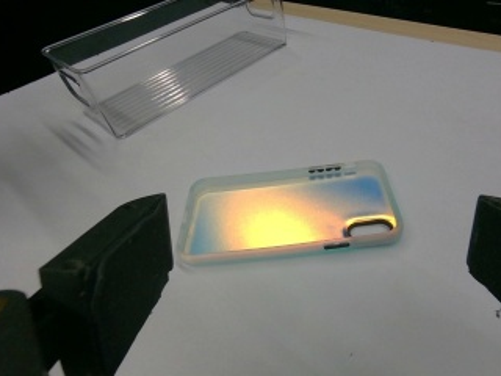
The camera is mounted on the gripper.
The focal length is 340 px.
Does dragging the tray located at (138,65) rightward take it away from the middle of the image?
No.
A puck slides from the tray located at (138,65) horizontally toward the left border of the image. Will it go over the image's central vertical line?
No.
